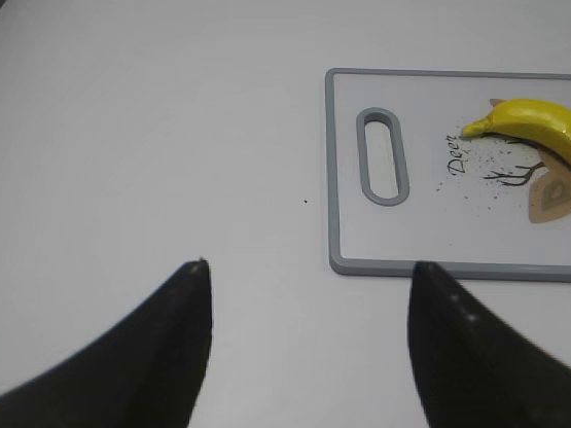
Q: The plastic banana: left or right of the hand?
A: Right.
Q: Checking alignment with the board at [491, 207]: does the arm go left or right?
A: Right.
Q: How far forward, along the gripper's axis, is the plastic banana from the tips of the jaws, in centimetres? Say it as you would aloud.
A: Thirty-two centimetres.
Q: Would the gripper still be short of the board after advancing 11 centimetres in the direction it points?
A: Yep.
